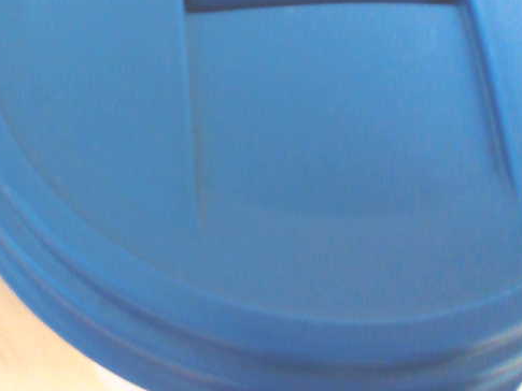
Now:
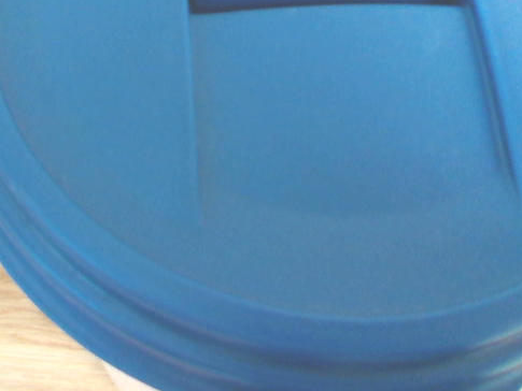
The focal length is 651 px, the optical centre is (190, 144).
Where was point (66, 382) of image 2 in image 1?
out of view
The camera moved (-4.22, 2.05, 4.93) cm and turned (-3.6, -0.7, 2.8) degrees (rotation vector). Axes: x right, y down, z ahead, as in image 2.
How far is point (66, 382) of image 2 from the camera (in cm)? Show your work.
Match in image 1: out of view, so can't triangulate
Estimated depth ≈ 28.3 cm
